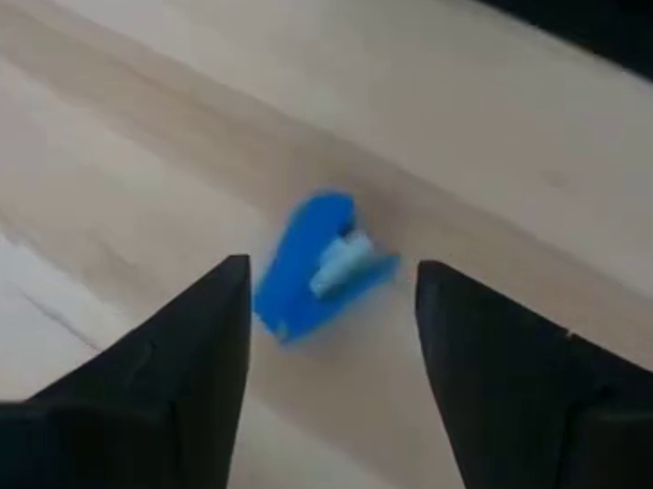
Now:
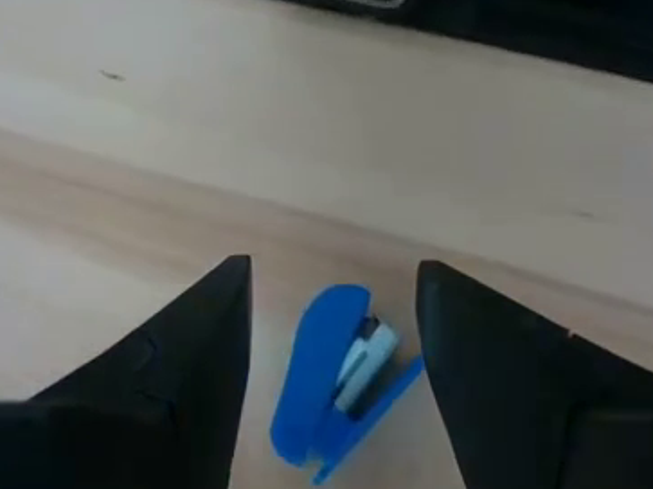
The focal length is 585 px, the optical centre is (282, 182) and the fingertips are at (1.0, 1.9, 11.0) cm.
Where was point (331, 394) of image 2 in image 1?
[307, 275]
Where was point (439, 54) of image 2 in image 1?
[466, 15]
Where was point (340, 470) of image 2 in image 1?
[306, 338]
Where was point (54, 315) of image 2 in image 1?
[81, 173]
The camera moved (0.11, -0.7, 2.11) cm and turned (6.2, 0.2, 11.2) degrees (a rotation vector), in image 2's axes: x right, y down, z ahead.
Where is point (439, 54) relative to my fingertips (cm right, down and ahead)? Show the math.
In image 1: (466, 15)
Lens distortion: small
Without the rotation = (466, 15) rotated by (-6.2, -0.2, -11.2) degrees = (430, 50)
Shift in x = 430 - 439 = -9 px, too small to triangulate
Estimated depth ≈ 17.6 cm
Right of the camera = (x - centre x) × depth / focal length = (439 - 282) × 17.6 / 585 = 4.7 cm
Down from the camera = (y - centre y) × depth / focal length = (54 - 182) × 17.6 / 585 = -3.9 cm
Offset = (right, down, depth) - fingertips = (4.7, -3.9, 17.6) - (1.0, 1.9, 11.0) = (3.7, -5.8, 6.6) cm
Between the fingers? no
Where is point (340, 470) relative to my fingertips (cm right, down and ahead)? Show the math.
In image 1: (306, 338)
Lens distortion: small
Without the rotation = (306, 338) rotated by (-6.2, -0.2, -11.2) degrees = (342, 400)
Shift in y = 400 - 470 = -70 px
Pixels from centre = 400 - 182 = 218 px
Depth = (focal length × move down - pixels from centre × move ahead) / shift = (585 × (-0.7) - 218 × 2.11) / (-70) = (-409.5 - 459.98) / (-70) = -869.48 / (-70) = 12.4 cm
Right of the camera = (x - centre x) × depth / focal length = (340 - 282) × 12.4 / 585 = 1.2 cm
Down from the camera = (y - centre y) × depth / focal length = (470 - 182) × 12.4 / 585 = 6.1 cm
Offset = (right, down, depth) - fingertips = (1.2, 6.1, 12.4) - (1.0, 1.9, 11.0) = (0.2, 4.2, 1.4) cm
Between the fingers? no
